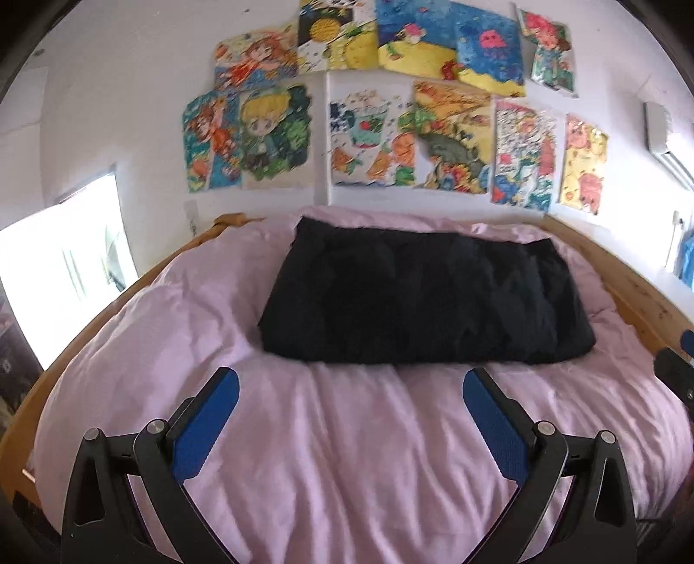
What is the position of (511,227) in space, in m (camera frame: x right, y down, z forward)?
(0.483, -0.189, 0.663)

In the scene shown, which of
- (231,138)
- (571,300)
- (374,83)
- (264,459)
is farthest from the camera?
(231,138)

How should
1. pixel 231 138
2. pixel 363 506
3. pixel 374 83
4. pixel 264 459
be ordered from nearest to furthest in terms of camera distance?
1. pixel 363 506
2. pixel 264 459
3. pixel 374 83
4. pixel 231 138

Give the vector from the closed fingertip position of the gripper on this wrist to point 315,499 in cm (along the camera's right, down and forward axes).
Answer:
(-2.4, 12.2, 2.6)

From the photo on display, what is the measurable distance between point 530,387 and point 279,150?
881mm

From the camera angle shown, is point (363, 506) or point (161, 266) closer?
point (363, 506)

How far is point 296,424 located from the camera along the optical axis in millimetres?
220

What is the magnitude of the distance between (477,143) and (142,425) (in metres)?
0.999

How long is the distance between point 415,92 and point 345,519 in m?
0.940

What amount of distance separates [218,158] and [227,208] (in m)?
0.191

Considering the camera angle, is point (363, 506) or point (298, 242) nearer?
point (363, 506)

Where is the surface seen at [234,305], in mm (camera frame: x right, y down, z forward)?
(-166, 20, 368)

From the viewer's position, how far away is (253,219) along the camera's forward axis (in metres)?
0.850

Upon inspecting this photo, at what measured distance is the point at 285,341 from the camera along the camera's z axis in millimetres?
326

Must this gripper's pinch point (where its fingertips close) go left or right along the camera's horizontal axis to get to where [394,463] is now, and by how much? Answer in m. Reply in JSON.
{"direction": "right", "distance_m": 0.039}

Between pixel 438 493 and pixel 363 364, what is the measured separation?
0.614 feet

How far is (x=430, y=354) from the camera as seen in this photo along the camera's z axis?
307 mm

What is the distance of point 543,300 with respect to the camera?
0.319 metres

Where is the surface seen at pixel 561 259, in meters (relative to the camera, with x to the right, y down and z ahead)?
(0.384, -0.059, 0.364)

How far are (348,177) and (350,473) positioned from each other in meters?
0.790

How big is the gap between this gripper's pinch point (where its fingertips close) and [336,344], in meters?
0.193

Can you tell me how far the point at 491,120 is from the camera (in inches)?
25.02

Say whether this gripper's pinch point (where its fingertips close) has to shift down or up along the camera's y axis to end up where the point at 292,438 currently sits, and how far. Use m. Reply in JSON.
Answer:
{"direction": "down", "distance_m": 0.094}

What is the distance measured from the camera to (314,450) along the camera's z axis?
199mm

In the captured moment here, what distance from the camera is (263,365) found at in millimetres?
303

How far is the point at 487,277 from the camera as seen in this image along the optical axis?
0.324 meters

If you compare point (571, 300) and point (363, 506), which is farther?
point (571, 300)
